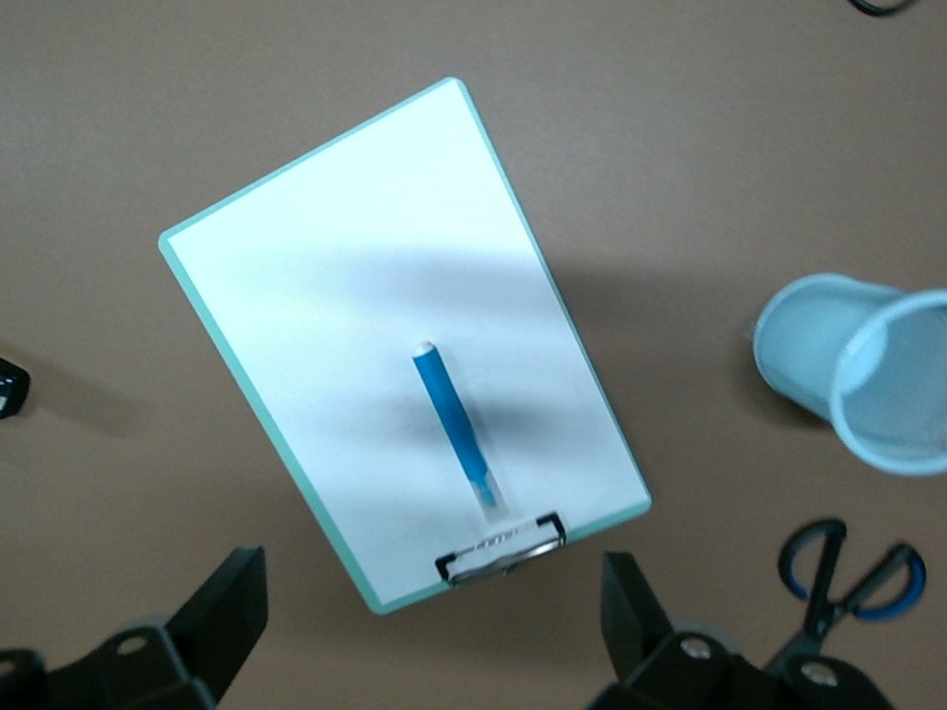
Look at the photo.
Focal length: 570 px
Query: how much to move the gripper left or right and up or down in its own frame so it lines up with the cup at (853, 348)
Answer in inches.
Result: In the tool frame, pointing the fingers straight at the cup at (853, 348) calls for a shift of 7 inches to the right and 2 inches up.
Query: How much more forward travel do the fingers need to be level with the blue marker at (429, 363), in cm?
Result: Estimated 21 centimeters.
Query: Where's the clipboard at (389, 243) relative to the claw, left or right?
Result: Looks like left.
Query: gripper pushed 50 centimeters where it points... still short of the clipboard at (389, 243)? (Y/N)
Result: N
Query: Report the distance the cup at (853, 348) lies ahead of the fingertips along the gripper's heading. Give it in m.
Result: Still 0.11 meters.
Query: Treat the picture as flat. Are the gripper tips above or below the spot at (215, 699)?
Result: In the picture, the gripper tips are above the spot at (215, 699).
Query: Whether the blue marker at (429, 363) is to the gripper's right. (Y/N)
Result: N
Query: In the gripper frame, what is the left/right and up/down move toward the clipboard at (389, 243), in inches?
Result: Shift 2 inches to the left and 4 inches up.
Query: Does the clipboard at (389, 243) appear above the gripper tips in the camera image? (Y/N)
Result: Y.
